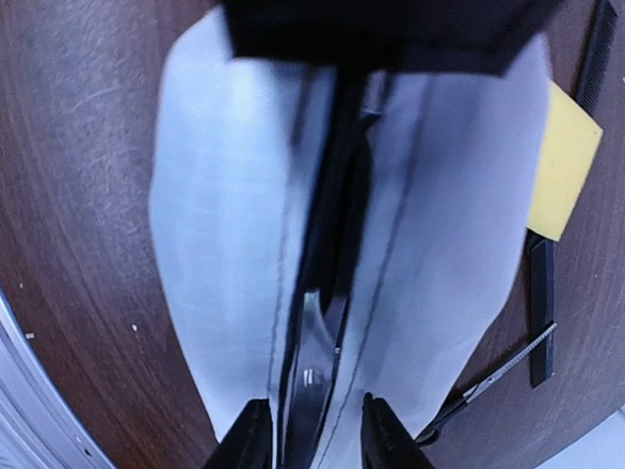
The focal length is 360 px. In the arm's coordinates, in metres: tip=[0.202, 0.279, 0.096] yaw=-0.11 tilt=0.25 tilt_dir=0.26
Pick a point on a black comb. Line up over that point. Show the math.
Black comb: pixel (598, 48)
Going straight down, the gripper lands at: (274, 280)
Gap right in the picture ≈ 0.210 m
Gap up in the picture ≈ 0.131 m
Picture right, in the arm's axes = (cos(yaw), sin(yaw)) = (cos(-0.11), sin(-0.11)) = (0.994, -0.110)
Picture up, in the arm's axes = (-sin(yaw), cos(yaw)) = (0.110, 0.994)
Move = gap right × picture right + gap up × picture up = 0.210 × (0.994, -0.110) + 0.131 × (0.110, 0.994) = (0.223, 0.107) m
Goal = tip + move = (0.202, 0.279) + (0.223, 0.107) = (0.425, 0.386) m
Length of the move = √(0.223² + 0.107²) = 0.247 m
Lined up to begin with (within 0.02 m)? 0.247 ≥ 0.02, so no
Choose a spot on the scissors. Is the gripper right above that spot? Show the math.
Scissors: pixel (453, 407)
Going straight down, the gripper lands at: (274, 280)
Gap right in the picture ≈ 0.125 m
Gap up in the picture ≈ -0.129 m
Picture right, in the arm's axes = (cos(yaw), sin(yaw)) = (cos(-0.11), sin(-0.11)) = (0.994, -0.110)
Picture up, in the arm's axes = (-sin(yaw), cos(yaw)) = (0.110, 0.994)
Move = gap right × picture right + gap up × picture up = 0.125 × (0.994, -0.110) + (-0.129) × (0.110, 0.994) = (0.110, -0.142) m
Goal = tip + move = (0.202, 0.279) + (0.110, -0.142) = (0.312, 0.137) m
Length of the move = √(0.110² + (-0.142)²) = 0.180 m
Lined up (within 0.02 m)? 0.180 ≥ 0.02, so no
